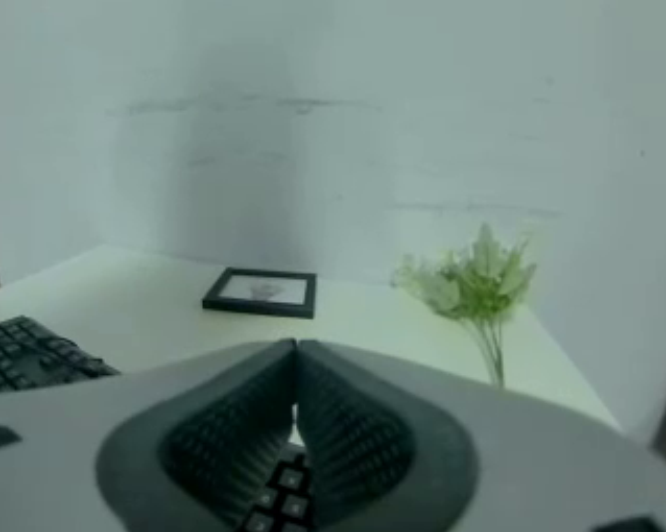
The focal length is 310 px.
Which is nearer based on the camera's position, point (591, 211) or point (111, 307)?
point (111, 307)

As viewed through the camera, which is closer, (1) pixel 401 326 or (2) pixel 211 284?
(1) pixel 401 326

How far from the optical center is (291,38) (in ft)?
1.314

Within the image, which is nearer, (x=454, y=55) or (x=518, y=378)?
(x=518, y=378)

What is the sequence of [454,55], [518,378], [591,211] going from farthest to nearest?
[591,211] → [454,55] → [518,378]

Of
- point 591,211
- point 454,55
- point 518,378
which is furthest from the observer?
point 591,211

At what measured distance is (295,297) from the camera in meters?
0.455

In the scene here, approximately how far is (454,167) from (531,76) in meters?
0.190

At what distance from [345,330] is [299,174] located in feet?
0.811

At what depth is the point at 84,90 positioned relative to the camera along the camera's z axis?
46.8 cm

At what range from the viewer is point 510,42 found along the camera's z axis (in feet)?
1.205

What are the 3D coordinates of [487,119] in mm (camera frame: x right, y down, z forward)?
(238, -207, 417)

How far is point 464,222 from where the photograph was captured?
478 millimetres

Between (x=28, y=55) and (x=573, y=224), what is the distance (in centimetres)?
122.2

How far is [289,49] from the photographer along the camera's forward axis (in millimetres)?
408

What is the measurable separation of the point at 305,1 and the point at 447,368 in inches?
21.53

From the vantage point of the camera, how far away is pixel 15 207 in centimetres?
61.0

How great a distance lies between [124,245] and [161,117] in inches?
11.13

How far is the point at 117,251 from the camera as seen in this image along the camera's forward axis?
1.824 feet

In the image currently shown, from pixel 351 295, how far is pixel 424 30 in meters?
0.420

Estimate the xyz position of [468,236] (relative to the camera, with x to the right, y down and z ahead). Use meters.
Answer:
(0.214, -0.040, 0.485)

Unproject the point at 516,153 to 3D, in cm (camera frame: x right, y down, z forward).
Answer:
(28.6, -15.8, 42.9)

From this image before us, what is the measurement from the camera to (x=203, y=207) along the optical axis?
52.5cm
